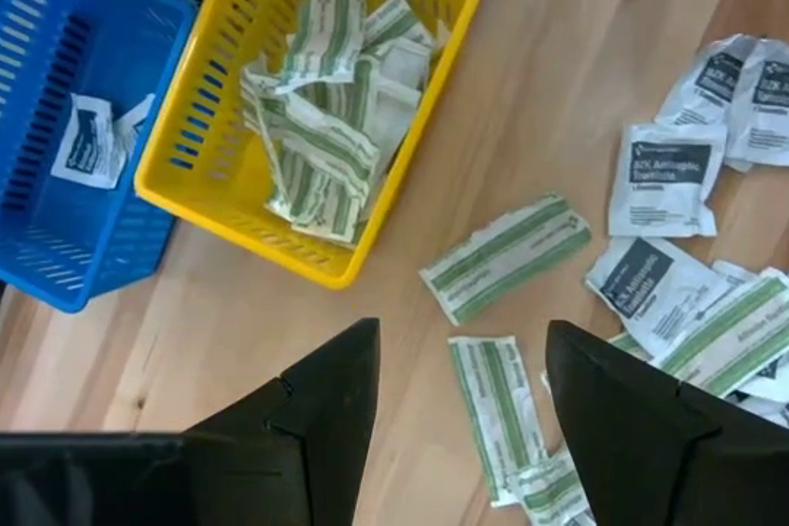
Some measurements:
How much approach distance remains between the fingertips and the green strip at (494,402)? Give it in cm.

Close to 10.7 centimeters.

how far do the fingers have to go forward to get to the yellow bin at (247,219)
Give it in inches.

Something like 4.9 inches.

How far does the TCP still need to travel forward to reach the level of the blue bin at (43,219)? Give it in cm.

17.3 centimeters forward.

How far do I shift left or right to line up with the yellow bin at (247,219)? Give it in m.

Should be 0.096 meters left.

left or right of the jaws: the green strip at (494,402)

Right, no doubt.

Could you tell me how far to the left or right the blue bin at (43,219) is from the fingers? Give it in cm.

23.8 centimeters left, more or less.

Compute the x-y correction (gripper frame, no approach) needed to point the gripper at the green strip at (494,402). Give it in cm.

The gripper should go 2.5 centimeters right and 9.2 centimeters down.

